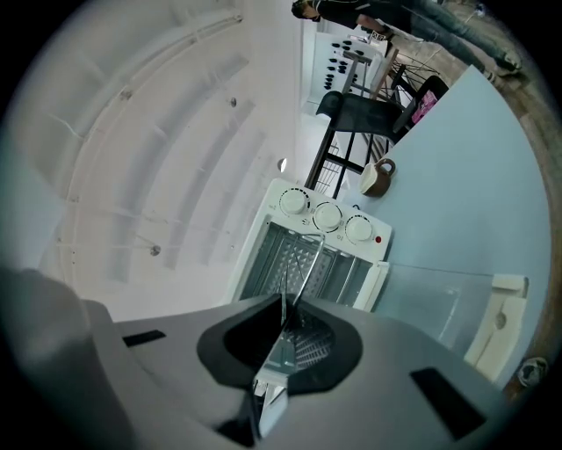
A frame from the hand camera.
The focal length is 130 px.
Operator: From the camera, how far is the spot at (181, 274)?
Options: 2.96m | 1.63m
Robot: 2.96m
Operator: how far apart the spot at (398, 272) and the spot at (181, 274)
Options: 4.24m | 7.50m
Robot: 4.24m
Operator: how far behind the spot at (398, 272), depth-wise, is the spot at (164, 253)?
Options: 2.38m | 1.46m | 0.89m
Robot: 2.38m
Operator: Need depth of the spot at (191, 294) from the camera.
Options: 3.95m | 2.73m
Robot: 2.73m
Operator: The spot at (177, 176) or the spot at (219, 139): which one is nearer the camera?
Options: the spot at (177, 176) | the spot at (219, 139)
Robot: the spot at (177, 176)
